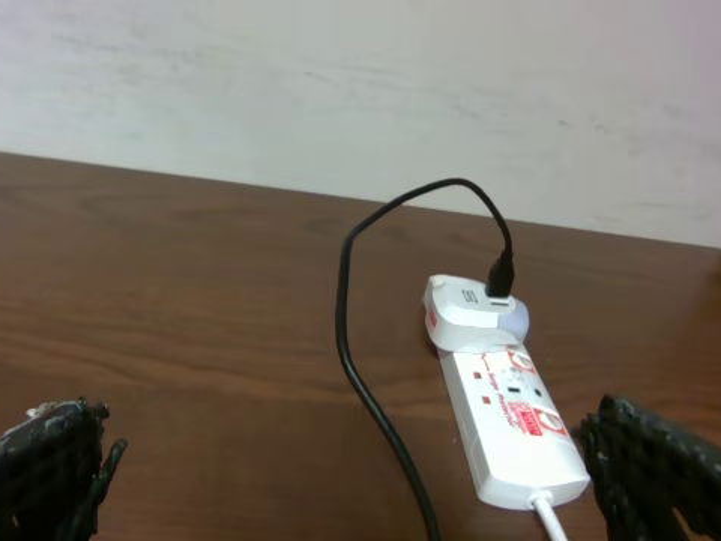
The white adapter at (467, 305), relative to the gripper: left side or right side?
right
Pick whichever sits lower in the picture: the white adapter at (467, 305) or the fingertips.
the fingertips
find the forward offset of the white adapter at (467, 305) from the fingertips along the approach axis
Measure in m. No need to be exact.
0.23 m
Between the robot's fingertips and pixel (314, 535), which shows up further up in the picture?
the robot's fingertips
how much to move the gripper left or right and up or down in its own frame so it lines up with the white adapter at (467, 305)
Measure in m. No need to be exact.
right by 0.09 m / down by 0.09 m
